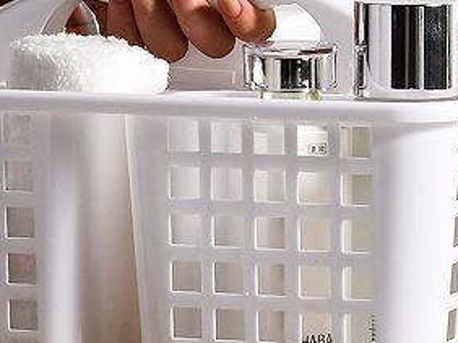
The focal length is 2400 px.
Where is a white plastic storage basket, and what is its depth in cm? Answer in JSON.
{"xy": [203, 241], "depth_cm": 106.8}
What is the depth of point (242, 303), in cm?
106.4
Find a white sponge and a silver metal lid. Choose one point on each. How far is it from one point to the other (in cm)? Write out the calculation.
White sponge: at (85, 65), depth ≈ 108.6 cm
Silver metal lid: at (408, 47), depth ≈ 104.5 cm
Gap in the image plane ≈ 14.3 cm
Depth gap = 108.6 − 104.5 = 4.1 cm
Straight-line distance = √(gap in the image plane² + depth gap²) = √(14.3² + 4.1²) = 14.9 cm
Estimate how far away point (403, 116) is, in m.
1.029
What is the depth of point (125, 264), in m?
1.118
